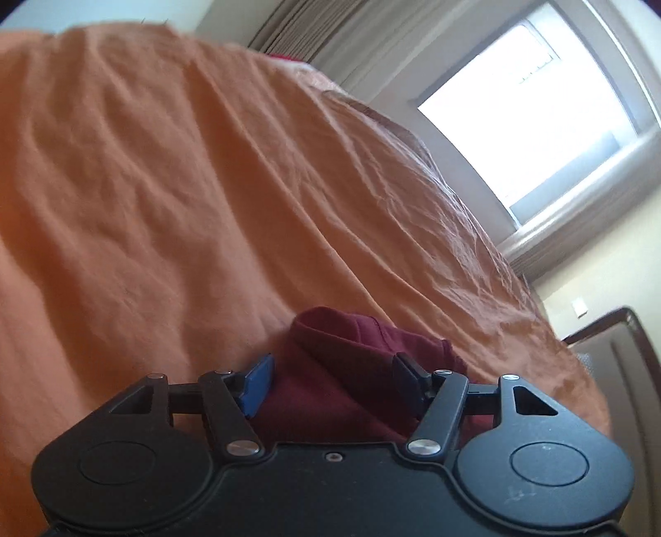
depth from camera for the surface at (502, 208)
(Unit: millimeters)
2328 millimeters.
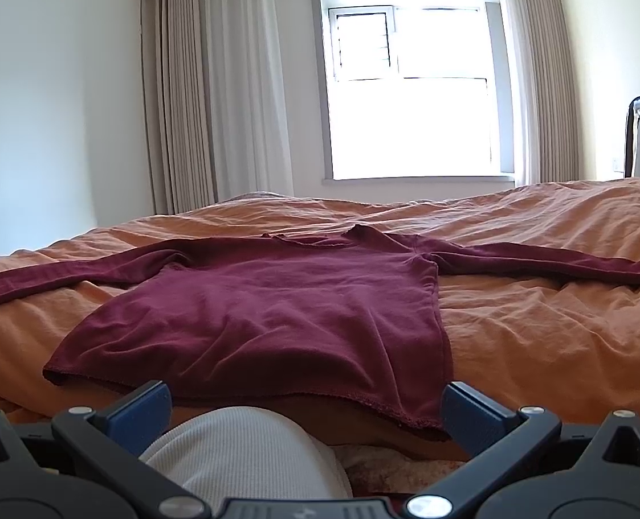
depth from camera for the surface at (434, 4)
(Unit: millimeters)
3049 millimeters.
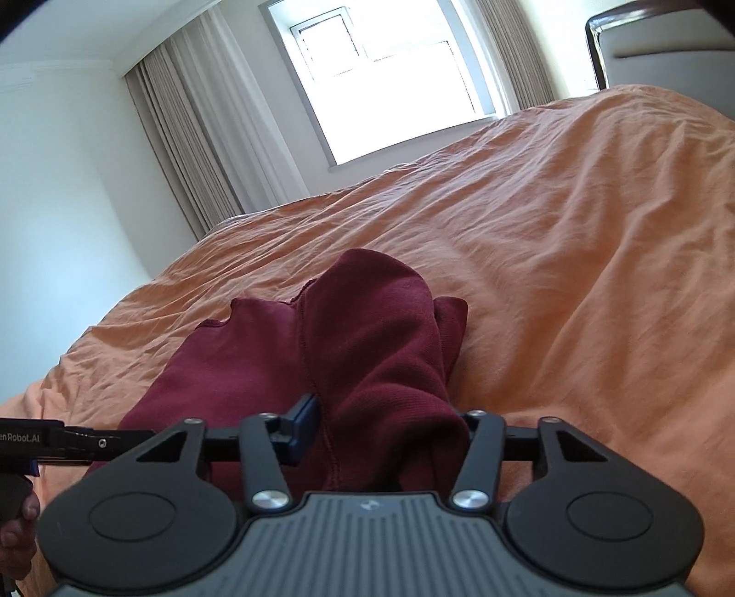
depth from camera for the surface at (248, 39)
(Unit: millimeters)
1921 millimeters.
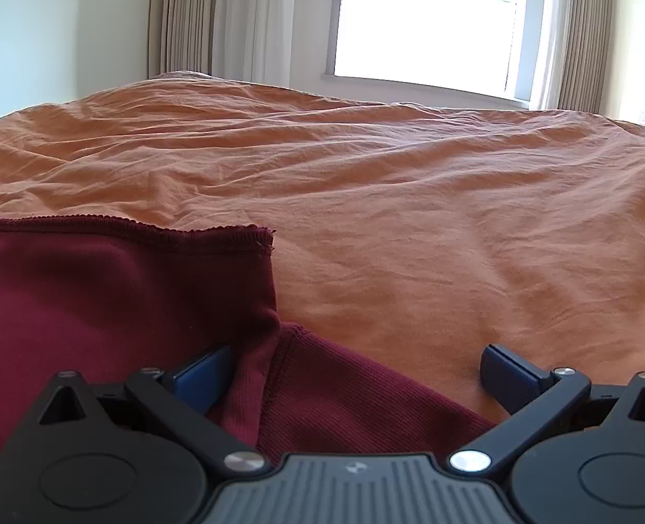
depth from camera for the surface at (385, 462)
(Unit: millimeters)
57 millimeters.
